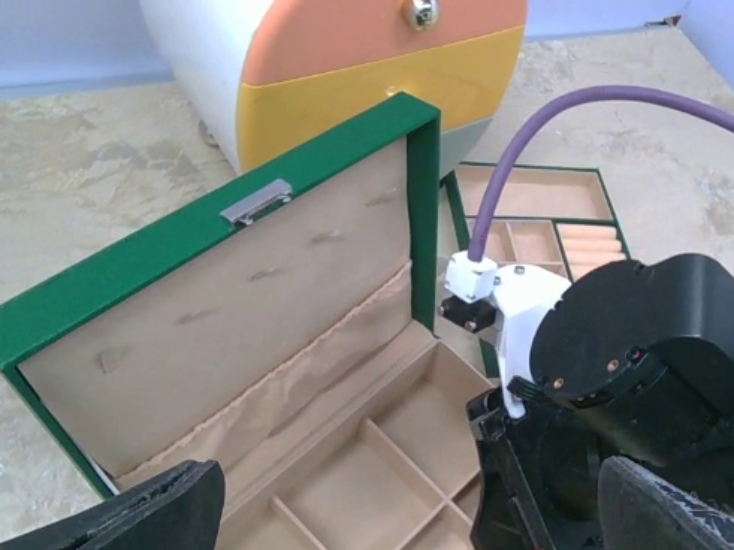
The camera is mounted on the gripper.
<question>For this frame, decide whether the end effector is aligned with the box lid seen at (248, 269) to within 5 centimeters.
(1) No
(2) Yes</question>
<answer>1</answer>
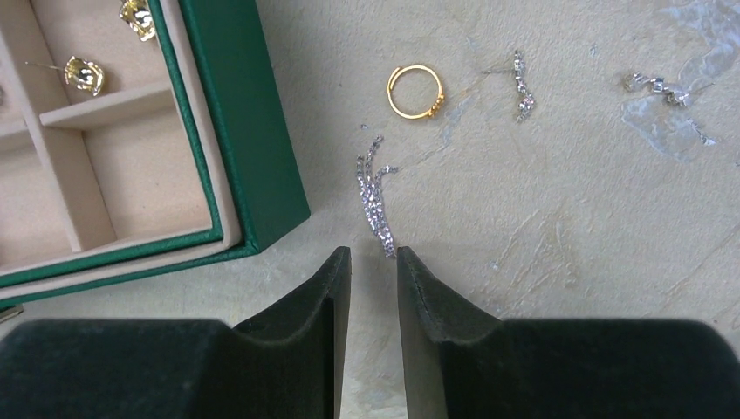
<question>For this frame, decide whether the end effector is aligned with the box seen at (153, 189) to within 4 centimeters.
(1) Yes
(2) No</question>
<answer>2</answer>
